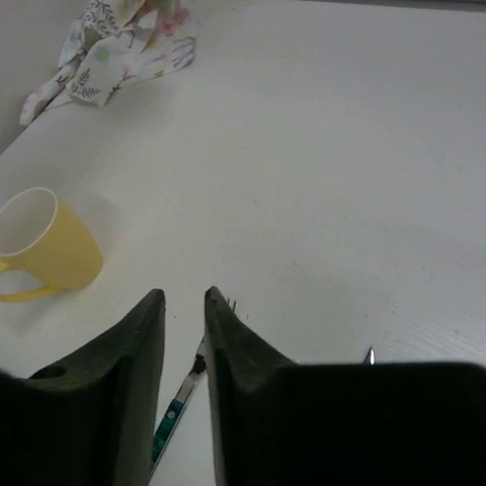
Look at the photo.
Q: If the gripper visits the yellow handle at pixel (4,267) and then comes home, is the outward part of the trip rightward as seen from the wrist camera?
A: No
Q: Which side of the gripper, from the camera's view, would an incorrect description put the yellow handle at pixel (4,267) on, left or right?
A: Right
